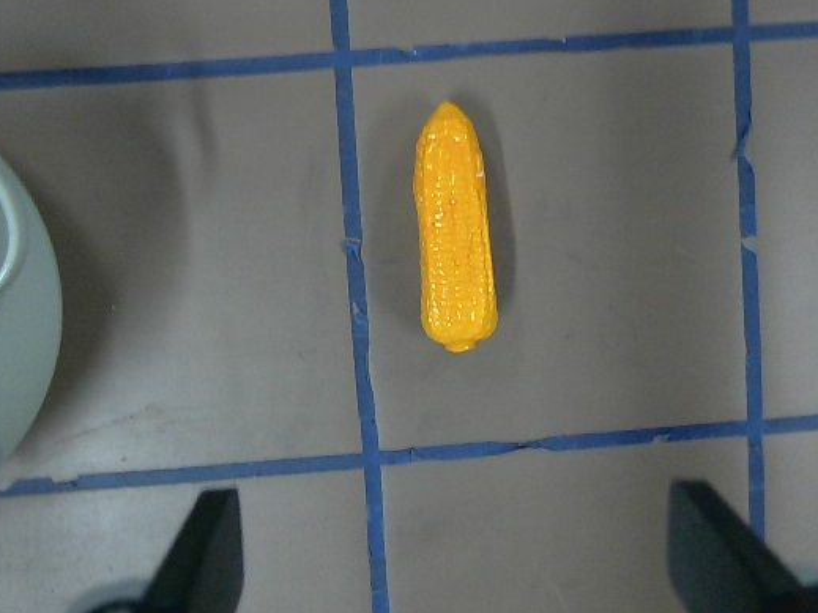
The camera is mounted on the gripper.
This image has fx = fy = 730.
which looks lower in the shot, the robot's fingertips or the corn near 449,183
The robot's fingertips are lower in the shot.
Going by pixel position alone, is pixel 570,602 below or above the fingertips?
In the picture, pixel 570,602 is below the fingertips.
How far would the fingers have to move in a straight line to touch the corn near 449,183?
The corn near 449,183 is 25 centimeters away.
